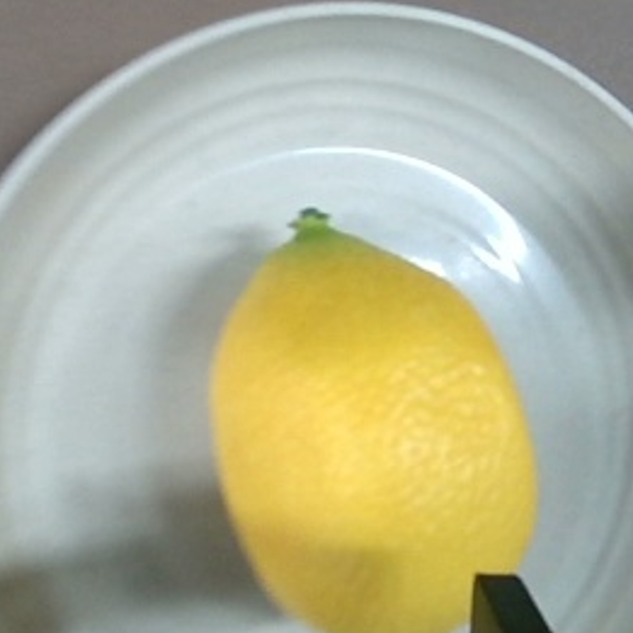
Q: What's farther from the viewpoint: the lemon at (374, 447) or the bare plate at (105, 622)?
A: the bare plate
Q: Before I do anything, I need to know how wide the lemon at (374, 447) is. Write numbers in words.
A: three inches
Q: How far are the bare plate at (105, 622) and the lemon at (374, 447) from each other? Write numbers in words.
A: three inches
